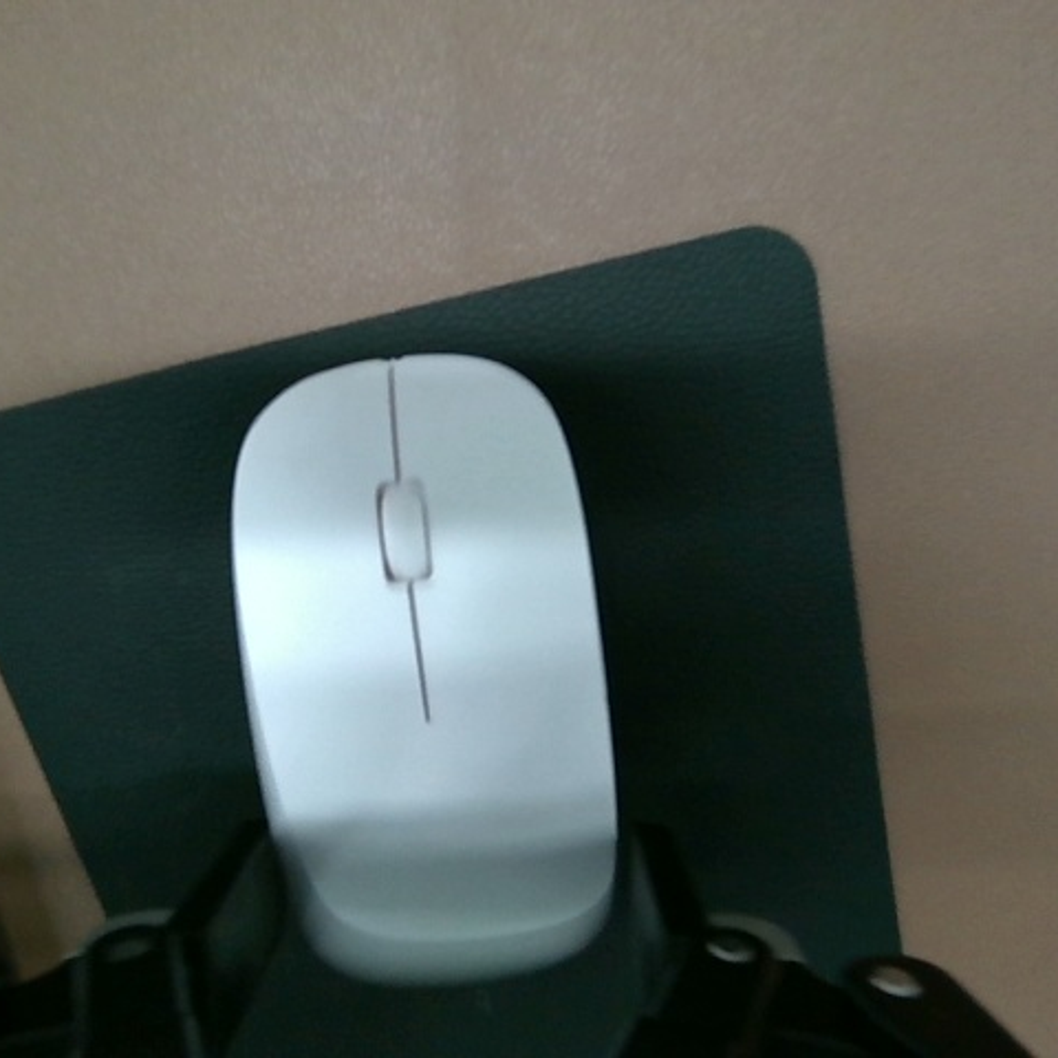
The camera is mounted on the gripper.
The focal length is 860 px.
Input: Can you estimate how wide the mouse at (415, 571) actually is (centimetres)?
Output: about 5.7 cm
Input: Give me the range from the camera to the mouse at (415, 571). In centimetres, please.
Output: about 13.2 cm
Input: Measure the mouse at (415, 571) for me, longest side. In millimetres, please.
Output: about 105 mm
